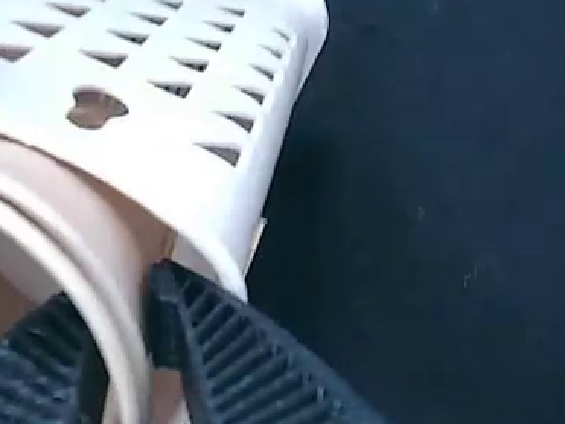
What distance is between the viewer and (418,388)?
0.254 m

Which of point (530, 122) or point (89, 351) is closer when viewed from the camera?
point (89, 351)

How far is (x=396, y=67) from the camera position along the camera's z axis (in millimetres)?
297

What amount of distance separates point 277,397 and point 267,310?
15.7 cm

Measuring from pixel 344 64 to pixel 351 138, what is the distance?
0.034 meters

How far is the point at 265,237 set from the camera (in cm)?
26.3

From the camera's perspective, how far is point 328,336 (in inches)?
10.03

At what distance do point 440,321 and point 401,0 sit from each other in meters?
0.139

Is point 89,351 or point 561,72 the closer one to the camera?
point 89,351

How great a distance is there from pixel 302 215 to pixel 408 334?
0.189ft

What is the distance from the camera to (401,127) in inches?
11.33

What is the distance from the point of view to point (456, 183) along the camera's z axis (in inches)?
11.17

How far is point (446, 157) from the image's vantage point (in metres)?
0.287

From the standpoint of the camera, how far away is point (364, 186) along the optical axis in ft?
0.908

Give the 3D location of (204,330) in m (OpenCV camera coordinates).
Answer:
(-0.012, 0.019, 0.111)

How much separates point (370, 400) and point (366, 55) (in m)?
0.139

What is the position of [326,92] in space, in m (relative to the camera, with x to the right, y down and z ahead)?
(0.018, -0.049, 0.288)

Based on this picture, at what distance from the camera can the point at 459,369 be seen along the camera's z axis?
259 millimetres

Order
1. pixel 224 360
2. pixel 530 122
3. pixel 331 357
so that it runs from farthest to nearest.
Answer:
pixel 530 122, pixel 331 357, pixel 224 360

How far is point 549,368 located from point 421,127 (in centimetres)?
10.1

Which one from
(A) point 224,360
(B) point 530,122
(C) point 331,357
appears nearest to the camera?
(A) point 224,360

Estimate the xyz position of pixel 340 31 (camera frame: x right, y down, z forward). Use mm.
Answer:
(24, -77, 299)

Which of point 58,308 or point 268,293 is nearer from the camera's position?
point 58,308
